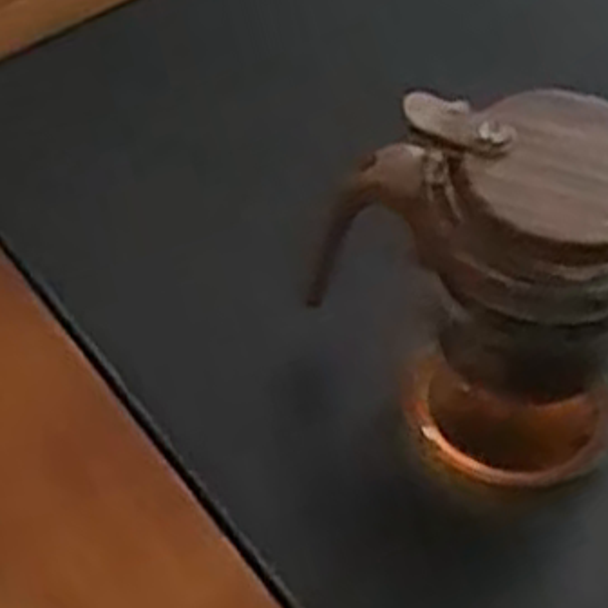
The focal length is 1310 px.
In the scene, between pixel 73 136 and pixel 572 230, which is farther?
pixel 73 136

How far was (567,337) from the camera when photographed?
1.395 feet

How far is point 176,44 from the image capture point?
27.17 inches

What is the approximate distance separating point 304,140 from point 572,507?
0.351m

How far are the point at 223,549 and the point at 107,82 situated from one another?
0.310 m

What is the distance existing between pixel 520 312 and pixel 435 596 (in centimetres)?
13.6

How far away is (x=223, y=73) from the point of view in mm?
712

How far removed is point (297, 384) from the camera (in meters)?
0.570

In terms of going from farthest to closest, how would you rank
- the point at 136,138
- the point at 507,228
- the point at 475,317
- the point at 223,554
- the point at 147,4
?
the point at 136,138, the point at 147,4, the point at 223,554, the point at 475,317, the point at 507,228

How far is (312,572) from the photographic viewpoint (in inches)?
20.27

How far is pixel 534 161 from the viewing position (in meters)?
0.411

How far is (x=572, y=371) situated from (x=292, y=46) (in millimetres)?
338

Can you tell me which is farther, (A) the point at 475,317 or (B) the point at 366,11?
(B) the point at 366,11

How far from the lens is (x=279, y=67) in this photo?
28.97 inches

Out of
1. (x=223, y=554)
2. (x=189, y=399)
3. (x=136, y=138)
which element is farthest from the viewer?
(x=136, y=138)

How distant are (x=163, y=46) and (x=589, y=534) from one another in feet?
1.134

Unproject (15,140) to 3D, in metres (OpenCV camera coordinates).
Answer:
(-0.155, -0.088, 0.706)

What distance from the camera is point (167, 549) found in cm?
48.6

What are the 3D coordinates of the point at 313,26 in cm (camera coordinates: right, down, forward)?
(0.5, -15.5, 72.2)

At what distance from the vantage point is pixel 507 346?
17.20 inches

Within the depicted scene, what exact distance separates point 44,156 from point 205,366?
0.653ft

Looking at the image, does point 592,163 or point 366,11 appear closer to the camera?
point 592,163

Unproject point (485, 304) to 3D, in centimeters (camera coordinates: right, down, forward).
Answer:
(5.8, 0.0, 41.9)
